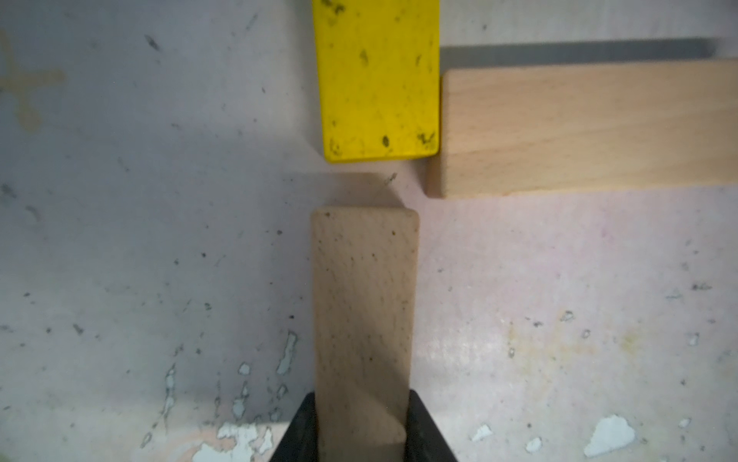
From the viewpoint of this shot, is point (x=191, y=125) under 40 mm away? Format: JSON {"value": false}
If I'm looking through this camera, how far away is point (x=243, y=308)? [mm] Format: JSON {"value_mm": 86}
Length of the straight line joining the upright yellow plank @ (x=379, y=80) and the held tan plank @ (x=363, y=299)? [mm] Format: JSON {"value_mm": 53}
